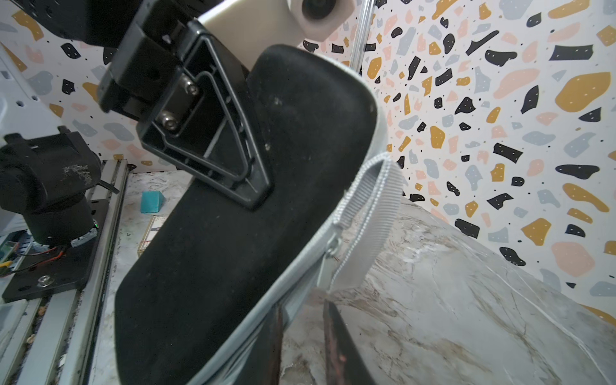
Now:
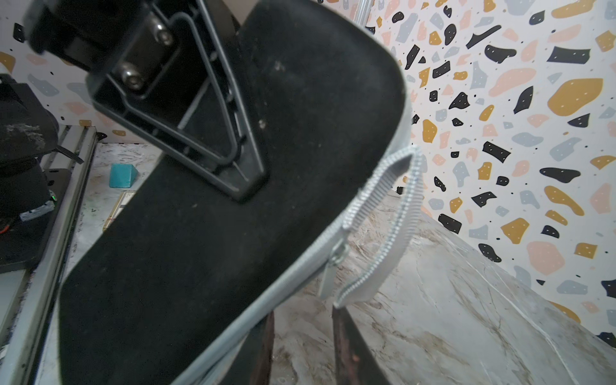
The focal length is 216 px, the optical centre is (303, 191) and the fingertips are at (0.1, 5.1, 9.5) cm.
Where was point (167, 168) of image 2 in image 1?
[196, 189]
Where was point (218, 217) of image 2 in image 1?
[235, 224]
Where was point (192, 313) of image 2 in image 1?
[217, 302]
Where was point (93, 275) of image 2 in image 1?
[140, 280]
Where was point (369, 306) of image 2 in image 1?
[385, 314]
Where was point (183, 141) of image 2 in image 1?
[208, 166]
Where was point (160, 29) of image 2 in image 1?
[189, 84]
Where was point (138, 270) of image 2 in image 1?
[174, 273]
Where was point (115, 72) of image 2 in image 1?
[158, 119]
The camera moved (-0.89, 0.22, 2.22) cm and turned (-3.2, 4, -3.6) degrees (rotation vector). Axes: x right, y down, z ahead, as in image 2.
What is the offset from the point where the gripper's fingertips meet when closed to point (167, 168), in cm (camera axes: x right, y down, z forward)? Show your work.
Match in image 1: (196, 189)
Lens distortion: small, but non-square pixels can throw off triangulation
Estimated depth ≈ 9.7 cm
Right of the camera = (x − centre x) × depth ÷ focal length = (167 − 303) × 9.7 ÷ 216 = -6.1 cm
Down from the camera = (y − centre y) × depth ÷ focal length = (168 − 191) × 9.7 ÷ 216 = -1.0 cm
Offset = (right, down, depth) − fingertips = (-6.1, -1.0, 9.7) − (0.1, 5.1, 9.5) = (-6.2, -6.1, 0.2) cm
Between the fingers? no
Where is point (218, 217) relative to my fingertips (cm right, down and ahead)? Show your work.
Match in image 1: (235, 224)
Lens distortion: small
Without the rotation = (235, 224) rotated by (3.2, -4, 3.6) degrees = (217, 208)
Parallax in y = 208 − 217 = -9 px, too small to triangulate
Estimated depth ≈ 8.0 cm
Right of the camera = (x − centre x) × depth ÷ focal length = (218 − 303) × 8.0 ÷ 216 = -3.1 cm
Down from the camera = (y − centre y) × depth ÷ focal length = (217 − 191) × 8.0 ÷ 216 = 1.0 cm
Offset = (right, down, depth) − fingertips = (-3.1, 1.0, 8.0) − (0.1, 5.1, 9.5) = (-3.2, -4.1, -1.5) cm
Between the fingers? no
